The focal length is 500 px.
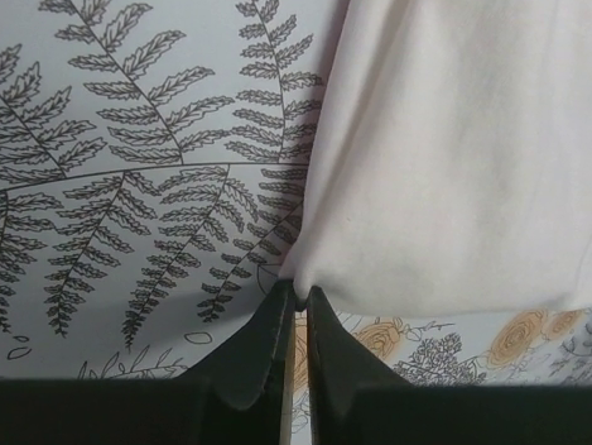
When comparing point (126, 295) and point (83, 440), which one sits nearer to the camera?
point (83, 440)

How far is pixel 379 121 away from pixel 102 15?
7.0cm

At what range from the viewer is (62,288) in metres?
0.115

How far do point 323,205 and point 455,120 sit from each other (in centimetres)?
4.6

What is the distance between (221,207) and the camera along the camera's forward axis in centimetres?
12.5

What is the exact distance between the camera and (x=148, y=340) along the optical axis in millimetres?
135

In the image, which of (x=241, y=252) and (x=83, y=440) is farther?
(x=241, y=252)

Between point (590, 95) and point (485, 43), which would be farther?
point (590, 95)

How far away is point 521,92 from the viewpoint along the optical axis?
0.148 metres

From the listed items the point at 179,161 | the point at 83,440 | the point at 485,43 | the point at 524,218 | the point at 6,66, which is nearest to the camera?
the point at 83,440

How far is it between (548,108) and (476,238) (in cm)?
4.8

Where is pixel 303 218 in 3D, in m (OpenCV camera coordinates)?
(0.002, -0.001, 0.137)

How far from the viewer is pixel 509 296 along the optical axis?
177mm

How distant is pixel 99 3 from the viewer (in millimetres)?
90

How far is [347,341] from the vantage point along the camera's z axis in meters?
0.098

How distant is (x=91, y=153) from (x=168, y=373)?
0.239ft

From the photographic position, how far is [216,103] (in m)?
0.110

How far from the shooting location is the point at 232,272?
0.137 meters

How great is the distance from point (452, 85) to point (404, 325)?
9.7cm

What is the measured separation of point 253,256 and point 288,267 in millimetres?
12

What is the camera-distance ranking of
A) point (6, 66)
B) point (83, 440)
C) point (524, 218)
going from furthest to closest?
point (524, 218) → point (6, 66) → point (83, 440)

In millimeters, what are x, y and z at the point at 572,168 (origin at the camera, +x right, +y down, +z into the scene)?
(103, -20, 182)

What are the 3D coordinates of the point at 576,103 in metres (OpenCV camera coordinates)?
(0.096, -0.041, 0.169)
